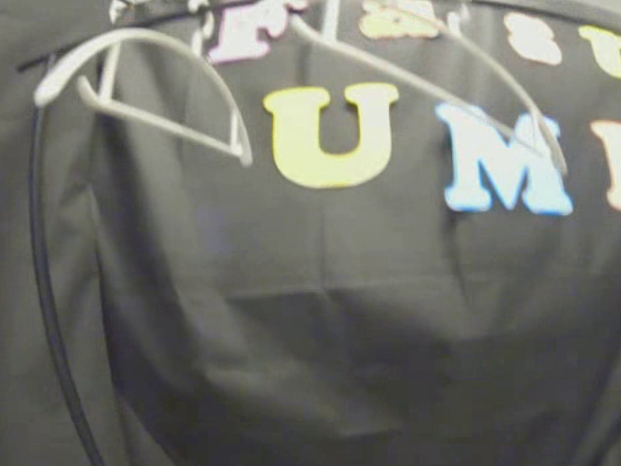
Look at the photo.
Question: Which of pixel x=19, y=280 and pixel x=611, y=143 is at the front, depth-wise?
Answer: pixel x=19, y=280

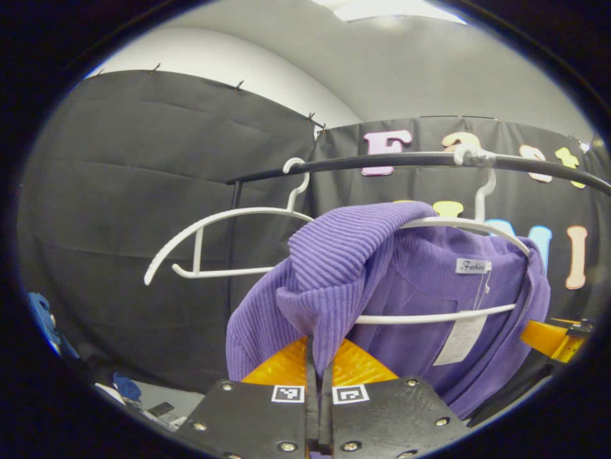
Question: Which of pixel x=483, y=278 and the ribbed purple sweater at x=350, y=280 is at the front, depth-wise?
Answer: ribbed purple sweater at x=350, y=280

